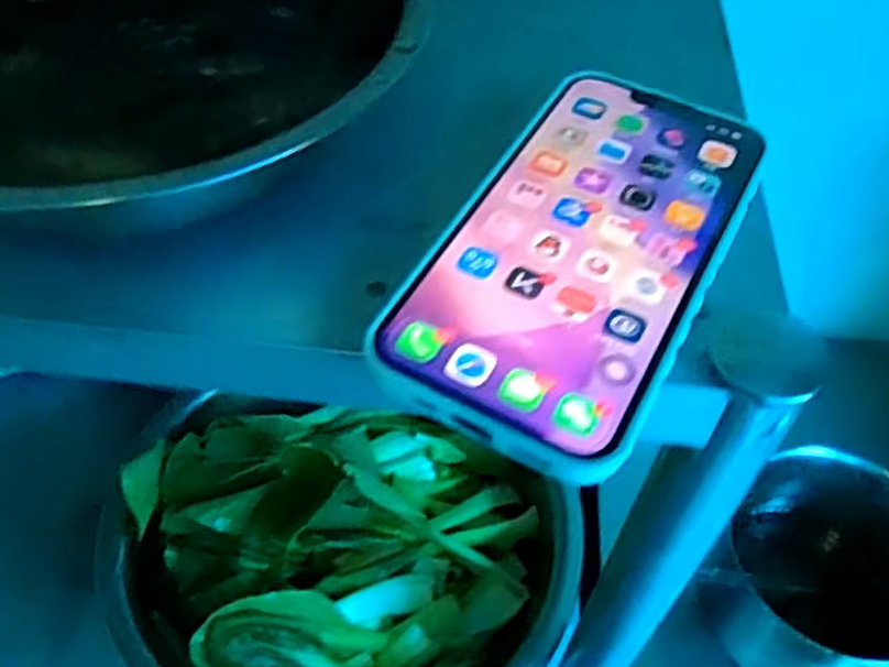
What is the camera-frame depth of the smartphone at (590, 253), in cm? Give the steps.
Edges: (651, 89), (482, 440)
True size across the line of sight: about 11.5 cm
Size in the image = sqrt((651 - 482)^2 + (440 - 89)^2) = 390 px
Focal length: about 820 px
Depth = focal length * true size / size in the image = 820 * 11.5 / 390 = 24.2 cm
